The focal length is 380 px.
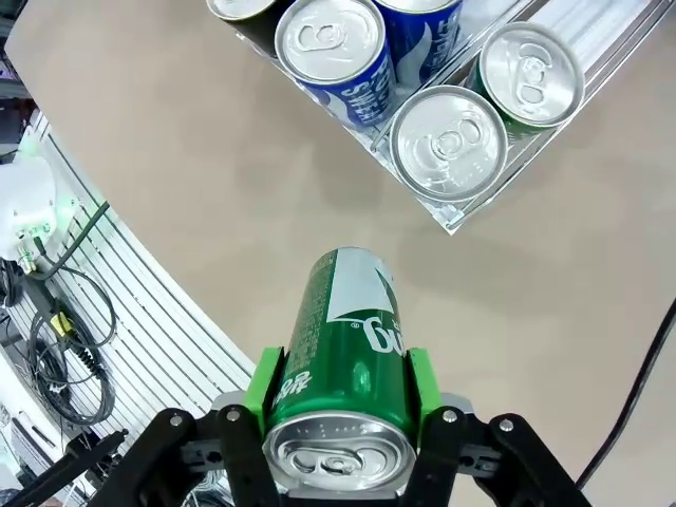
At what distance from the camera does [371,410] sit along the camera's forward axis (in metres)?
0.099

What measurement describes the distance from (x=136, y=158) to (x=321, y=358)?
0.331 m

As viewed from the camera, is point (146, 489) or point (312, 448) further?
point (312, 448)

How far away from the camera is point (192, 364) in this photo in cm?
53.8

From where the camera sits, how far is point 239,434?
0.309ft

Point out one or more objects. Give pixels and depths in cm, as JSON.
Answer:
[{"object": "held green can", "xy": [351, 339], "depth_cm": 12.8}]

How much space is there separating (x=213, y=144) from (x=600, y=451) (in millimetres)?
505

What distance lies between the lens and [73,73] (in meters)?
0.343

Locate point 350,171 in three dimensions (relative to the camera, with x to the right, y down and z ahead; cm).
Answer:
(1.1, -7.5, 30.5)

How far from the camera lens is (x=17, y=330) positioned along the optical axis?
2.119 feet

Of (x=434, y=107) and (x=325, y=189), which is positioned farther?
(x=325, y=189)

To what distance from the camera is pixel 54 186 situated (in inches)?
20.42

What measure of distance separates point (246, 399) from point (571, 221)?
0.286 m

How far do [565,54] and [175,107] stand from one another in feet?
1.075

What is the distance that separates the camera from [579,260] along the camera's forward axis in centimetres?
27.8

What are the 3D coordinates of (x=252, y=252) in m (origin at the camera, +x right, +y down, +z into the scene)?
(-0.075, -0.009, 0.336)

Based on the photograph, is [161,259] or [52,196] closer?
[161,259]

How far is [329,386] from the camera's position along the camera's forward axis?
4.17 inches
